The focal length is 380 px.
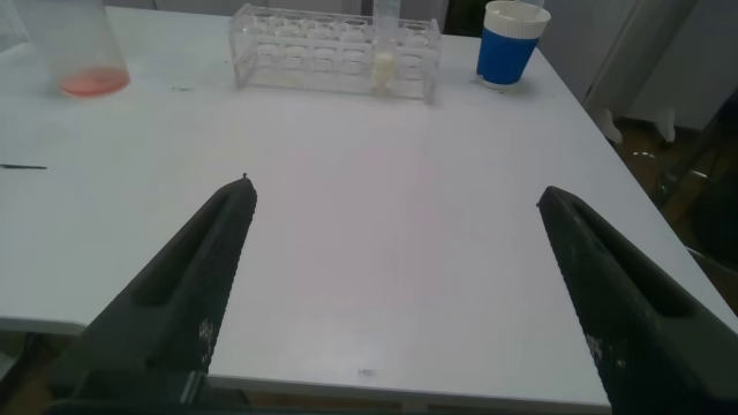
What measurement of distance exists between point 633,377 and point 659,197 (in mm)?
1225

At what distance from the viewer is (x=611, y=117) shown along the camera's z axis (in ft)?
5.62

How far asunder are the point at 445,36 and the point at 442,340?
1.784 feet

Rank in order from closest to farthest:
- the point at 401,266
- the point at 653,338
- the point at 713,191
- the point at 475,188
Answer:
the point at 653,338 → the point at 401,266 → the point at 475,188 → the point at 713,191

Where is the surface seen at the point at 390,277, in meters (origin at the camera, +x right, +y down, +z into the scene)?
(0.017, 0.047, 0.269)

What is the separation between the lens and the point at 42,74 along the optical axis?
1.475 ft

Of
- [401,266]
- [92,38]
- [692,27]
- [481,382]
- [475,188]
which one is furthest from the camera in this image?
[692,27]

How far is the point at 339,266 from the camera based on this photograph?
0.27 m

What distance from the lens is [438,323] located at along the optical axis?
24.5 centimetres

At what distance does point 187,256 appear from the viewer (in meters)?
0.09

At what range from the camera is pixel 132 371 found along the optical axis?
0.194ft

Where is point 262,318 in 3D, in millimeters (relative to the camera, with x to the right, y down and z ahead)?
(-67, 69, 241)

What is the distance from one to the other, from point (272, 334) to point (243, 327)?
0.02 m

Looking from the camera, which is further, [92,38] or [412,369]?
[92,38]

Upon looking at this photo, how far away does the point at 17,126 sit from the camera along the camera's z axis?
0.37 meters

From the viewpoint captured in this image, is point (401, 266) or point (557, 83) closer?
point (401, 266)

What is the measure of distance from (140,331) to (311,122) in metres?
0.36

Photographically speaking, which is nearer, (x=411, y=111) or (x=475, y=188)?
(x=475, y=188)

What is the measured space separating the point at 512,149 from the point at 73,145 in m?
0.43

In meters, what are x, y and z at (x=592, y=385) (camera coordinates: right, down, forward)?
(0.135, 0.104, 0.221)

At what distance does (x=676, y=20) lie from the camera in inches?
57.18

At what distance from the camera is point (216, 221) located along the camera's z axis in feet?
0.31

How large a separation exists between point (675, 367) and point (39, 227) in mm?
372
